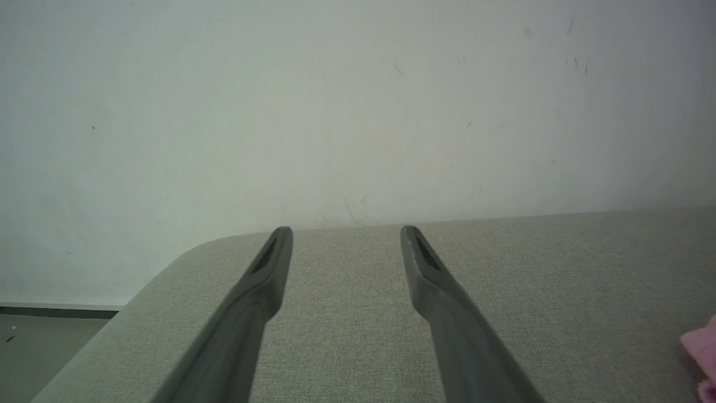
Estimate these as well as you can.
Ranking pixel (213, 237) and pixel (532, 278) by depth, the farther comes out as pixel (213, 237).
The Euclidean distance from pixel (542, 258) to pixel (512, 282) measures 6.1 centimeters.
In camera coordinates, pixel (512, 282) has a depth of 28.1 centimeters.
